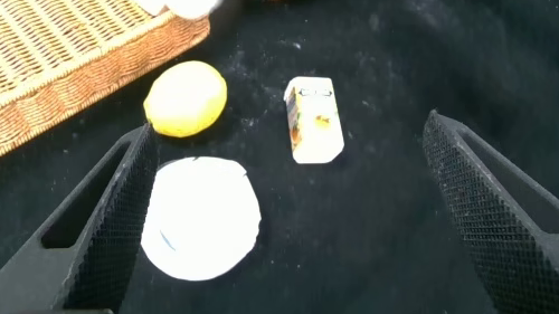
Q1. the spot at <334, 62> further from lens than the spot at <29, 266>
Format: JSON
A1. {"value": true}

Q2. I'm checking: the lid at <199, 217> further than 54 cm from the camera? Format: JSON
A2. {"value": false}

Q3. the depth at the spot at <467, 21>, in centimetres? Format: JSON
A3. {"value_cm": 52}

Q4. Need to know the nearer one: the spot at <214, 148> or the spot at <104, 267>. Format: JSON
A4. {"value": "spot at <104, 267>"}

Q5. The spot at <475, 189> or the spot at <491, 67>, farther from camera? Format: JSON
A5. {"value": "spot at <491, 67>"}

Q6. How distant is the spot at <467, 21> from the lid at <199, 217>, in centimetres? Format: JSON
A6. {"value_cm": 47}

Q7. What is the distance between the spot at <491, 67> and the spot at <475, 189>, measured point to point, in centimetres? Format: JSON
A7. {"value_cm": 48}

